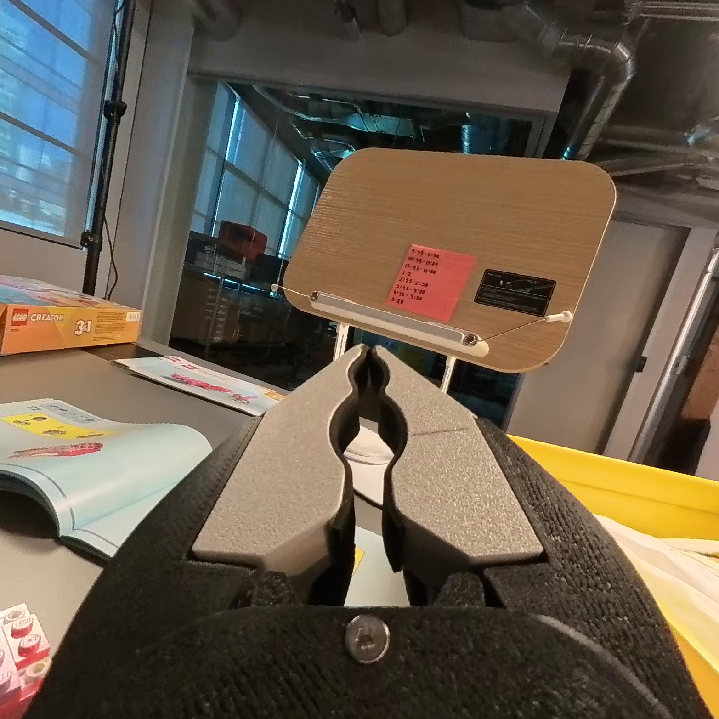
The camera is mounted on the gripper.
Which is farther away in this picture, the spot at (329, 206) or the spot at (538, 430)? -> the spot at (538, 430)
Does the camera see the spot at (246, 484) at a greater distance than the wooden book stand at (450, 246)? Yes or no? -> no
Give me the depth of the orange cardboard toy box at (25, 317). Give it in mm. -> about 453 millimeters
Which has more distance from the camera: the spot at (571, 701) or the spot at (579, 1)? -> the spot at (579, 1)
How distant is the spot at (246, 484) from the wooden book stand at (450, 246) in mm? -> about 389 millimeters
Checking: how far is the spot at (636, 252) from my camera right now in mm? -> about 3482 millimeters
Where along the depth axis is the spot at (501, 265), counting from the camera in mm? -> about 385 millimeters
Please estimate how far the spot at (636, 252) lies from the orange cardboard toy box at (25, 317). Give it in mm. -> about 4375 millimeters
